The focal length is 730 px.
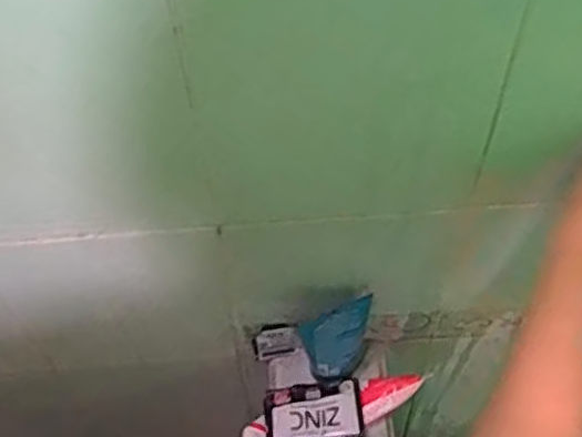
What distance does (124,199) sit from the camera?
56.8 centimetres

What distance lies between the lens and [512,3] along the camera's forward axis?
0.403 meters

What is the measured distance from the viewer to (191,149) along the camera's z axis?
51.5cm

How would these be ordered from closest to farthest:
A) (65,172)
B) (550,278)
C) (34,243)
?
(550,278) < (65,172) < (34,243)

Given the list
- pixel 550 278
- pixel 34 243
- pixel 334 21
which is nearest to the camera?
pixel 334 21

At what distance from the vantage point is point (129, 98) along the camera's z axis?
0.468 meters

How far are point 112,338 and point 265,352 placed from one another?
0.162m

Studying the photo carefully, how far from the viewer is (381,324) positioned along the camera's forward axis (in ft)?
2.528

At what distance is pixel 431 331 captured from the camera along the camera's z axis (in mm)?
782

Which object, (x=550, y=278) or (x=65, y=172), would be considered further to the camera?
(x=65, y=172)

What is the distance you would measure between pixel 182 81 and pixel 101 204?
0.161m

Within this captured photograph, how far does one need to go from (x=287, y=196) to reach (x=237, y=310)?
0.217 metres

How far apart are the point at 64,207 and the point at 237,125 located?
0.169 meters

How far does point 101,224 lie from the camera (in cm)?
58.7

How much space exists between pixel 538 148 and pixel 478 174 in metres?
0.049

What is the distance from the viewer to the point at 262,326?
0.754 meters

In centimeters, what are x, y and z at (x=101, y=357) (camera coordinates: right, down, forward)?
(-20.4, 14.8, 80.5)

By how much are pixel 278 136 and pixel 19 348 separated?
17.34 inches

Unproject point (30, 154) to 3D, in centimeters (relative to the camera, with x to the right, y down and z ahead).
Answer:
(-18.3, -4.6, 51.6)

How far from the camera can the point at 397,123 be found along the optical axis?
0.486 meters

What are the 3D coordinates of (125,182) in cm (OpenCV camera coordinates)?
(-12.4, -2.8, 55.1)

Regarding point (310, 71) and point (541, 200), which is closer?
point (310, 71)

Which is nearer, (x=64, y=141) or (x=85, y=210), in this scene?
(x=64, y=141)
